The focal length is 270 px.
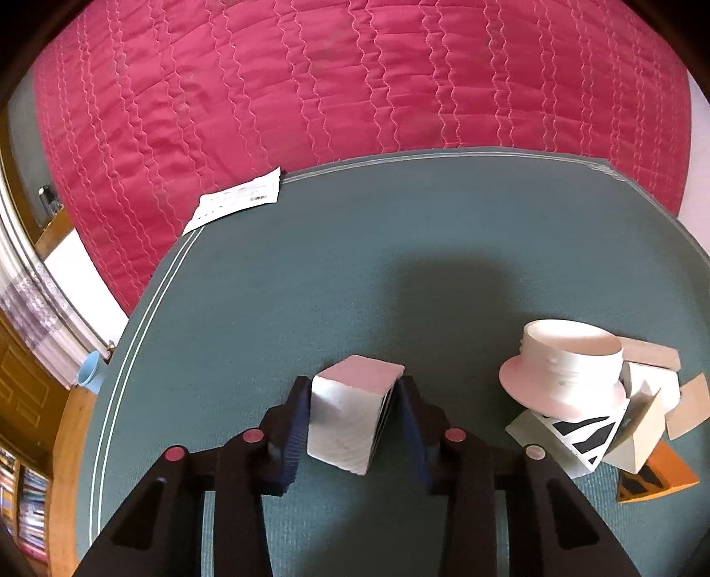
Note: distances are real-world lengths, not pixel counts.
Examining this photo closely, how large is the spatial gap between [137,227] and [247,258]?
40.1 cm

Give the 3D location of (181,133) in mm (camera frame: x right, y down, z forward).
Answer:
(-286, -289, 306)

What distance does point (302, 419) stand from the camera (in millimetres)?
98

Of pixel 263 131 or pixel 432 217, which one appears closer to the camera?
pixel 432 217

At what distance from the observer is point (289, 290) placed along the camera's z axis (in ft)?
0.64

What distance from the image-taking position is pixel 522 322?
142mm

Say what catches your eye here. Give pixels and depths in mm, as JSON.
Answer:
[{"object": "red quilt", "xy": [355, 81], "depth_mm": 287}]

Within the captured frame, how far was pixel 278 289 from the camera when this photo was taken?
0.651 ft

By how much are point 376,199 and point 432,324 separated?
16.9 centimetres

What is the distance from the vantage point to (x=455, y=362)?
0.444 ft

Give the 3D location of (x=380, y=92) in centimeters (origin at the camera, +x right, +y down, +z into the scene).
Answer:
(3.5, -31.4, 30.0)

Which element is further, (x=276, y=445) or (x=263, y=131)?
(x=263, y=131)

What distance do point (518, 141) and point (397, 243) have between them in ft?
1.18

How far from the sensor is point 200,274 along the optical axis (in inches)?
9.39

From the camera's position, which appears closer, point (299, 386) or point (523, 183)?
point (299, 386)

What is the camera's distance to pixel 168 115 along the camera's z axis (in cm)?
27.8

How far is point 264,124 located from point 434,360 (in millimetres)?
400

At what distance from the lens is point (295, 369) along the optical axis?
0.492 ft
